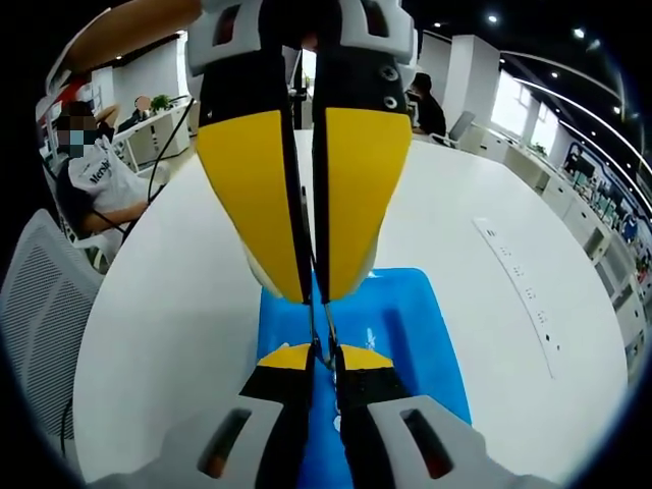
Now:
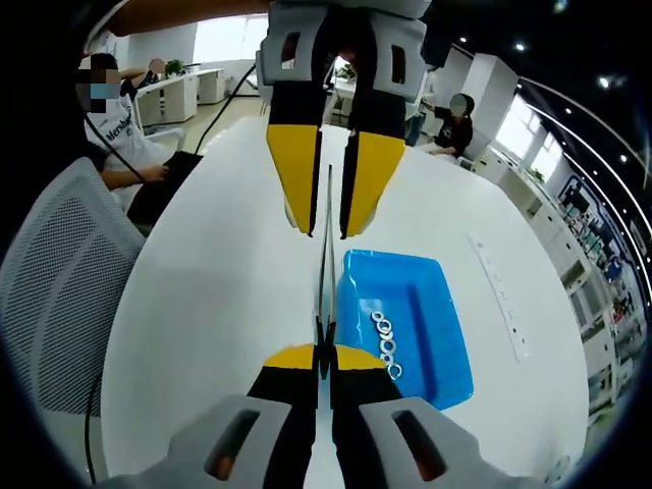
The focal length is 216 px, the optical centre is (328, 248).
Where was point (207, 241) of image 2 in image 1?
[151, 278]
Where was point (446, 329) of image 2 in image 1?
[443, 374]
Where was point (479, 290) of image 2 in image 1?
[497, 294]
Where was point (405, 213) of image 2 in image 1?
[389, 209]
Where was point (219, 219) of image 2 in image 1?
[165, 252]
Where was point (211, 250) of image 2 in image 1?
[153, 287]
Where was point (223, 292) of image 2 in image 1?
[158, 334]
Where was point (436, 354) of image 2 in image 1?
hidden
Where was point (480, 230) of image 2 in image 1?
[489, 215]
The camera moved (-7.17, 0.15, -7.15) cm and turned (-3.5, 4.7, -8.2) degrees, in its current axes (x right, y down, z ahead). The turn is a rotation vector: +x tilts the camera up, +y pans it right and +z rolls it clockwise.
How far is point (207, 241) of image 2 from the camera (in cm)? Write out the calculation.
Match in image 1: (151, 278)
Lens distortion: too large to triangulate
Depth by eye ~ 24.4 cm
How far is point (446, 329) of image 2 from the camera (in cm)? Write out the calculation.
Match in image 1: (443, 374)
Lens distortion: too large to triangulate
Depth by eye ~ 19.6 cm
